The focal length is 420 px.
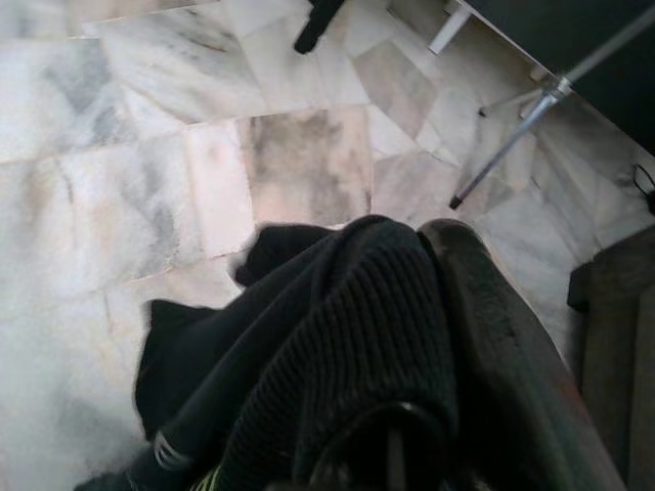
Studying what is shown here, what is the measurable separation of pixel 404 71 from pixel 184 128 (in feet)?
2.211

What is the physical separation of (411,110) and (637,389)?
0.823 m

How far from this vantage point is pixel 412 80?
1.205 m

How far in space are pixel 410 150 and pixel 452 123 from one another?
20.8 cm

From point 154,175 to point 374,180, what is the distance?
1.632 ft

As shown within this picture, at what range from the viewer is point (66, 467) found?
61.5 centimetres

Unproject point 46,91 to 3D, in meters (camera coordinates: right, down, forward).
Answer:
(-0.535, -0.283, 0.787)

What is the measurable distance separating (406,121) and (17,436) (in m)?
1.048

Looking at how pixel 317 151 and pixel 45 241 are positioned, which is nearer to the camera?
pixel 45 241

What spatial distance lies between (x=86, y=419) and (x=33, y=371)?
10.9 cm

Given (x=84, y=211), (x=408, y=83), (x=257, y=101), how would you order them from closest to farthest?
1. (x=84, y=211)
2. (x=257, y=101)
3. (x=408, y=83)

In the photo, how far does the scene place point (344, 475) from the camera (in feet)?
0.250

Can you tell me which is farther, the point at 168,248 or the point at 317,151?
the point at 317,151

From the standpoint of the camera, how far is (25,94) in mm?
770

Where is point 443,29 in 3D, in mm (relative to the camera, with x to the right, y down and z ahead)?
(341, -622, 1218)

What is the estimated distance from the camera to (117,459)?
25.26 inches

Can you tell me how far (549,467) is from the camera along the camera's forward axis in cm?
7.2

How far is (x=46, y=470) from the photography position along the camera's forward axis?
60.6 centimetres

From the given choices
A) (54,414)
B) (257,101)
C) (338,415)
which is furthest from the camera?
(257,101)

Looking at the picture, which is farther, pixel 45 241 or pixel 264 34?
pixel 264 34

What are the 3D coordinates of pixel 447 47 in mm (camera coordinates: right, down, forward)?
(385, -619, 1329)

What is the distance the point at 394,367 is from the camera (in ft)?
0.251

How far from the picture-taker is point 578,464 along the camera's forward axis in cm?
7.3
